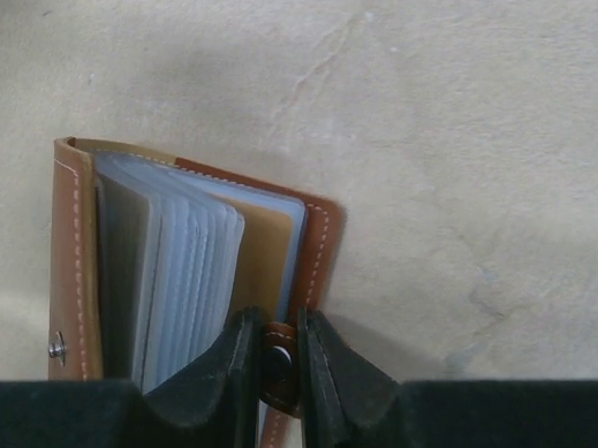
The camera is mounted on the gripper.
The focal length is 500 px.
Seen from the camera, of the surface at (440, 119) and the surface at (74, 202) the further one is the surface at (440, 119).
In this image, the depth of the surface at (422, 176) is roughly 14.3 centimeters.
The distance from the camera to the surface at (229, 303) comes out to 14.7 centimeters.
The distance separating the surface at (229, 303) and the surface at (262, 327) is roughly 1.5 centimeters.
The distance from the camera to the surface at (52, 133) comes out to 17.8 centimeters.
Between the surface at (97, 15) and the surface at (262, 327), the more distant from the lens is the surface at (97, 15).
